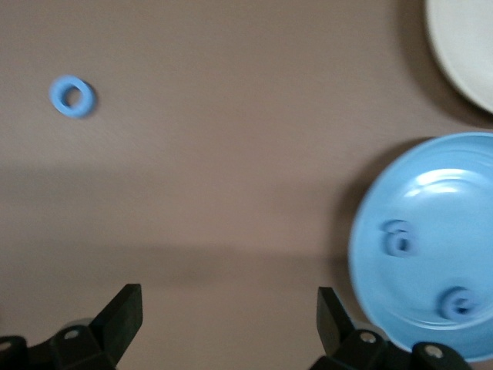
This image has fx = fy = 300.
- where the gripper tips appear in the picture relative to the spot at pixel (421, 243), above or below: below
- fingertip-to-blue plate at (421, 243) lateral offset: 169 millimeters to the right
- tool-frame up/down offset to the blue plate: 2 millimeters up
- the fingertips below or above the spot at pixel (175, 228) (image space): below
